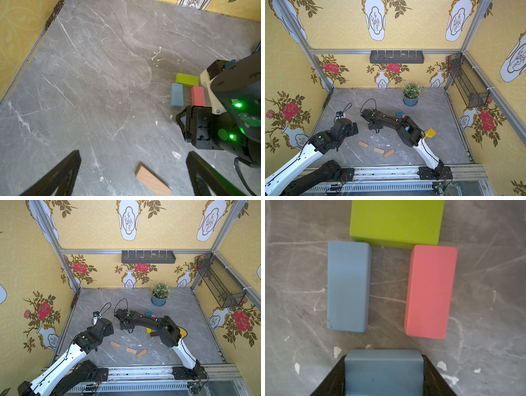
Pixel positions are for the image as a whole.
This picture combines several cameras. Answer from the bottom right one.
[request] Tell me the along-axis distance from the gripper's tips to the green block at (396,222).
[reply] 2.2 centimetres
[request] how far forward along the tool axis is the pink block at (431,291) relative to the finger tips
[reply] 0.7 centimetres
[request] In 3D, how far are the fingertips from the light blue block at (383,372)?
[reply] 1.7 centimetres
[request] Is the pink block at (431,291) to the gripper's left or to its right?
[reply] right
